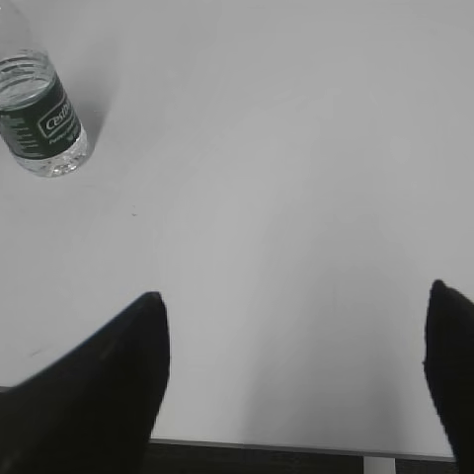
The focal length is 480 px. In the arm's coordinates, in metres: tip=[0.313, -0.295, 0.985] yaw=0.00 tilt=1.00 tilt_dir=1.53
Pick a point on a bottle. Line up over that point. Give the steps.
Bottle: pixel (28, 104)
Where the gripper would land: (276, 447)
Error right in the picture: about -0.178 m
Error up in the picture: about 0.214 m
Picture right, in the arm's axes = (cos(yaw), sin(yaw)) = (cos(0.00), sin(0.00)) = (1.000, 0.000)
Picture up, in the arm's axes = (-sin(yaw), cos(yaw)) = (0.000, 1.000)
Move = error right * picture right + error up * picture up = -0.178 * (1.000, 0.000) + 0.214 * (0.000, 1.000) = (-0.178, 0.214) m
New position = tip + move = (0.313, -0.295) + (-0.178, 0.214) = (0.135, -0.081) m
Length of the move = sqrt((-0.178)^2 + 0.214^2) = 0.278 m
Already lined up (within 0.02 m)? 0.278 >= 0.02, so no
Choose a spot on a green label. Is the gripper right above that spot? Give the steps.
Green label: pixel (39, 130)
Where the gripper would land: (276, 447)
Error right in the picture: about -0.178 m
Error up in the picture: about 0.211 m
Picture right, in the arm's axes = (cos(yaw), sin(yaw)) = (cos(0.00), sin(0.00)) = (1.000, 0.000)
Picture up, in the arm's axes = (-sin(yaw), cos(yaw)) = (0.000, 1.000)
Move = error right * picture right + error up * picture up = -0.178 * (1.000, 0.000) + 0.211 * (0.000, 1.000) = (-0.178, 0.211) m
New position = tip + move = (0.313, -0.295) + (-0.178, 0.211) = (0.135, -0.084) m
Length of the move = sqrt((-0.178)^2 + 0.211^2) = 0.276 m
Lined up (within 0.02 m)? 0.276 >= 0.02, so no
